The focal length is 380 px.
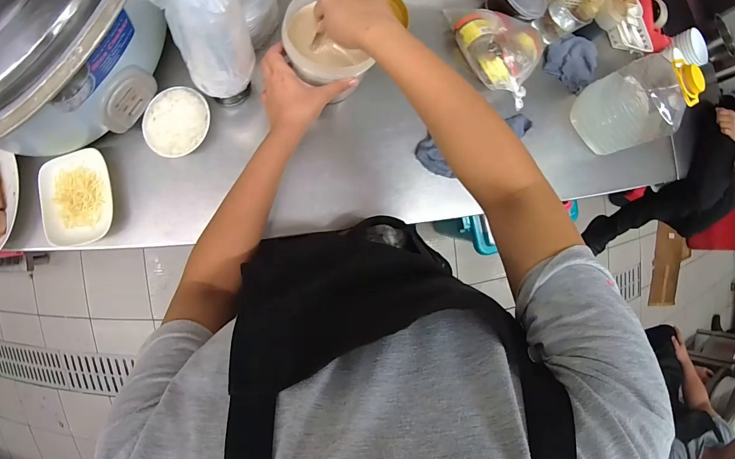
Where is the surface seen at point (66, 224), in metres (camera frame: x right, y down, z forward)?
(-0.493, 0.013, 0.474)

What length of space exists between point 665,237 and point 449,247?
1.616 meters

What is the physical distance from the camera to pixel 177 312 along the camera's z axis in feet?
1.118

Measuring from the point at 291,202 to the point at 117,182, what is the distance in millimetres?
287

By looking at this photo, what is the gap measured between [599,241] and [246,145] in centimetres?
121.9

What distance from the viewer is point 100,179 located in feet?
1.617

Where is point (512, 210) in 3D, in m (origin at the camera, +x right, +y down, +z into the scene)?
(0.129, -0.014, 0.318)

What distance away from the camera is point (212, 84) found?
43.0 cm

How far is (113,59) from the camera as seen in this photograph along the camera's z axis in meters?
0.351

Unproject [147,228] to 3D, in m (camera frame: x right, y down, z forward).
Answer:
(-0.344, 0.008, 0.519)

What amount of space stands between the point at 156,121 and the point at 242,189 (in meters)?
0.196

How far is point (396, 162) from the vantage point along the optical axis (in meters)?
0.622

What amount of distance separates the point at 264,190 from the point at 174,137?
0.617 ft

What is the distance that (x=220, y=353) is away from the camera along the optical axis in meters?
0.242

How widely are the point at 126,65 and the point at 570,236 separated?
57.2 cm

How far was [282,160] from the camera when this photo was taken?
43.9 cm

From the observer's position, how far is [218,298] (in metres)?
0.352

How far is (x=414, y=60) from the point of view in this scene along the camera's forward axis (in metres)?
0.328
